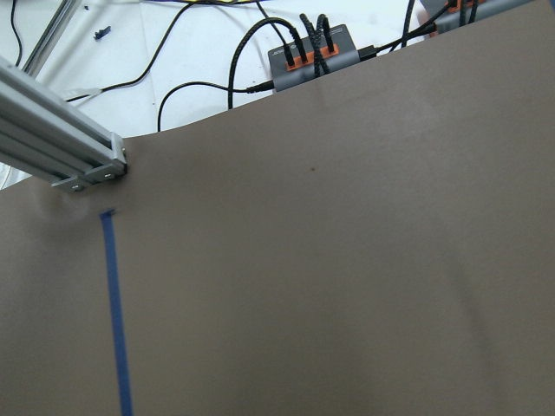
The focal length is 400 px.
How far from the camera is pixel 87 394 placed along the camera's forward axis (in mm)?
316

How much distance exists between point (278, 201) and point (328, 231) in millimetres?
47

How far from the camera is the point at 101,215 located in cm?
35.6

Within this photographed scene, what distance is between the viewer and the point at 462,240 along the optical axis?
0.28 meters

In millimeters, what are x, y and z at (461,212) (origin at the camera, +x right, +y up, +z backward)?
(132, -4, -289)

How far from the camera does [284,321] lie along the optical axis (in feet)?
0.97

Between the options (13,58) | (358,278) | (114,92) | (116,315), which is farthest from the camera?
(13,58)

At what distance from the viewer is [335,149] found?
1.062 feet

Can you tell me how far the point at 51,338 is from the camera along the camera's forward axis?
33.5 cm

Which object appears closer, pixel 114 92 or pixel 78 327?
pixel 78 327

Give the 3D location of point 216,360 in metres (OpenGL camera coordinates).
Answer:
(-0.047, -0.115, -0.301)

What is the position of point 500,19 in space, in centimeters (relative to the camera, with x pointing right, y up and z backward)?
(17.8, 15.0, -32.0)

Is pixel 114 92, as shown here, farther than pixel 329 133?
Yes

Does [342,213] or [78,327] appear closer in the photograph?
[342,213]

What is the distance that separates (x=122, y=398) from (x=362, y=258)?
0.21 meters

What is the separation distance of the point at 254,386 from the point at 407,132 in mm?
224

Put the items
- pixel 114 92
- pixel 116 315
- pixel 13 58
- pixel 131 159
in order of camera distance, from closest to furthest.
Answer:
pixel 116 315, pixel 131 159, pixel 114 92, pixel 13 58

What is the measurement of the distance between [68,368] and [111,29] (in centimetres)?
44.9

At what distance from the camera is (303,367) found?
0.28m

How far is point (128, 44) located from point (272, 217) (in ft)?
1.24

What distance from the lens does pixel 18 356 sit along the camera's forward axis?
338mm

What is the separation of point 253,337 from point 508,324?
175mm

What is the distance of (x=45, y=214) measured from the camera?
369 mm
